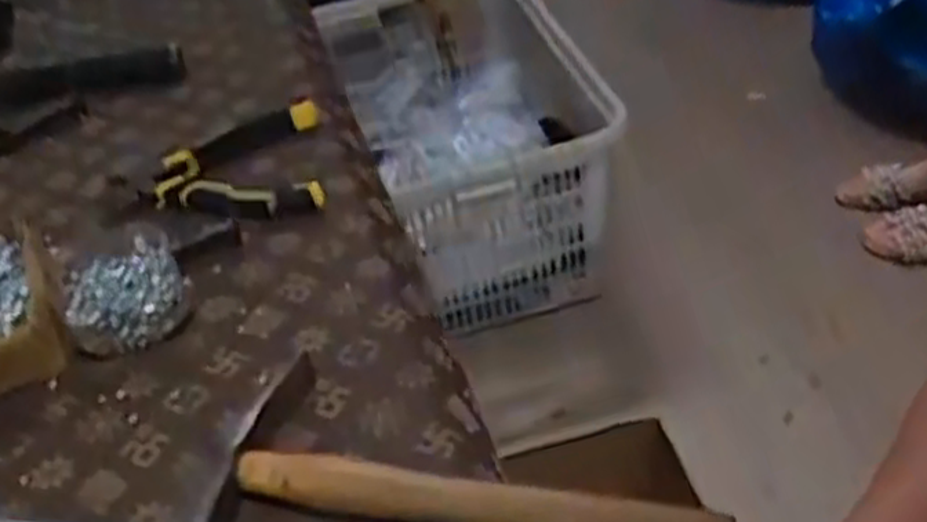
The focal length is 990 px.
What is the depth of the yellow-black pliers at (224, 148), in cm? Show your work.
Opposite edges: (133, 208), (317, 107)
True size parallel to the image plane ≈ 13.5 cm
Size in the image = √((317 - 133)² + (208 - 107)²) = 210 px
Depth = focal length · true size / size in the image = 990 · 13.5 / 210 = 63.6 cm
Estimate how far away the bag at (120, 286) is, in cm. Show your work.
Opposite edges: (69, 329), (180, 269)
True size parallel to the image plane ≈ 7.1 cm
Size in the image = √((180 - 69)² + (329 - 269)²) = 126 px
Depth = focal length · true size / size in the image = 990 · 7.1 / 126 = 55.8 cm
